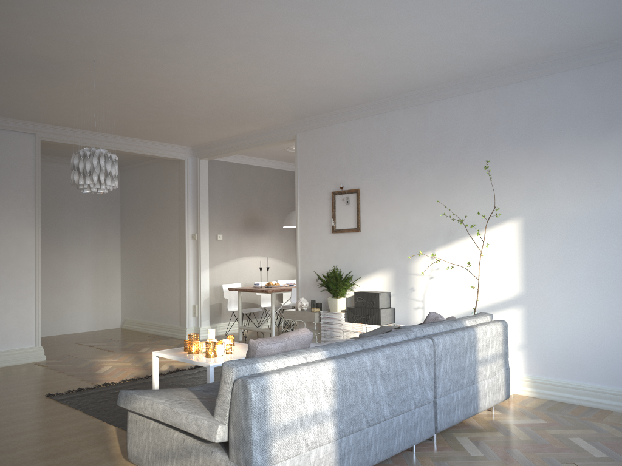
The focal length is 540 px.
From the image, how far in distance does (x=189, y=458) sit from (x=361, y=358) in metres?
0.97

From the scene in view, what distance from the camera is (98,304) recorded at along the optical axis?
8.88m

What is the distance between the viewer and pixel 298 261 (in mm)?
6416

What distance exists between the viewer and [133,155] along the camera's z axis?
841 centimetres

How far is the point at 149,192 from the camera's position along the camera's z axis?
336 inches

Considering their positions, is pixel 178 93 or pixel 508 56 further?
pixel 178 93

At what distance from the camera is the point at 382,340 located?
10.2 feet

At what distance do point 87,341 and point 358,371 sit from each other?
6.04 metres

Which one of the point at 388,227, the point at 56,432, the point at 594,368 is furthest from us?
the point at 388,227

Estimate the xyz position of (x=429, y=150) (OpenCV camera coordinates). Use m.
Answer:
(1.15, -0.89, 5.22)

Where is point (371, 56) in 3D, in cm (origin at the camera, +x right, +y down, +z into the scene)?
(48, -148, 430)

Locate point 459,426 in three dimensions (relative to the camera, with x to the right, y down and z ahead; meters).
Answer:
(1.04, 1.29, 3.76)

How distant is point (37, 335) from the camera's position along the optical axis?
20.7 ft

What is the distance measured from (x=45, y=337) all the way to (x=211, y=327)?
261 centimetres

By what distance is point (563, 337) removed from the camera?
4.35 meters

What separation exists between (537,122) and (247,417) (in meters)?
3.57

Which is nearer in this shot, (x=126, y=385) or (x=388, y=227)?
(x=126, y=385)

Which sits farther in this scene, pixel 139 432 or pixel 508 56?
pixel 508 56

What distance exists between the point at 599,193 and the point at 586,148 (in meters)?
0.37

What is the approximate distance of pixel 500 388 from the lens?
395cm

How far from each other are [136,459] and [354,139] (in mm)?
3999

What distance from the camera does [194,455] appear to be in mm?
2521

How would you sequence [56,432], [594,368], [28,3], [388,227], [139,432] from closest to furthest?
[139,432]
[28,3]
[56,432]
[594,368]
[388,227]
